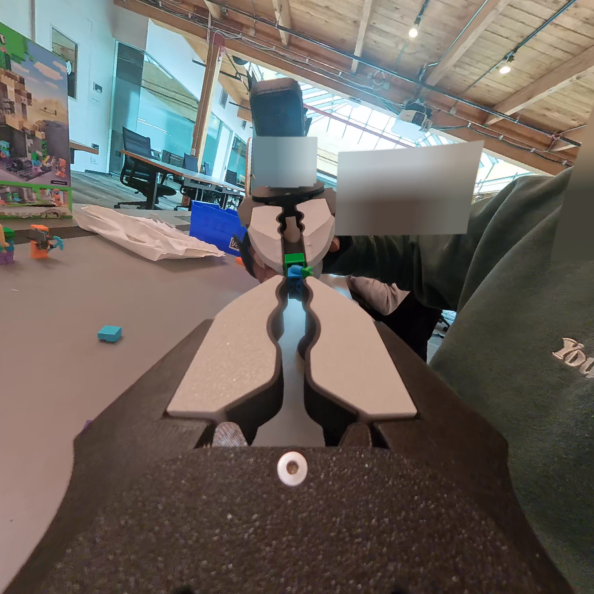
* **nearer of the teal tile at pixel column 109, row 333 and the spot at pixel column 138, row 34:** the teal tile at pixel column 109, row 333
* **how much farther the spot at pixel column 98, row 361 is than the spot at pixel column 73, row 436:** 5.9 centimeters
* **Euclidean distance the spot at pixel column 275, row 290 to the spot at pixel column 165, row 12:** 630.1 centimeters
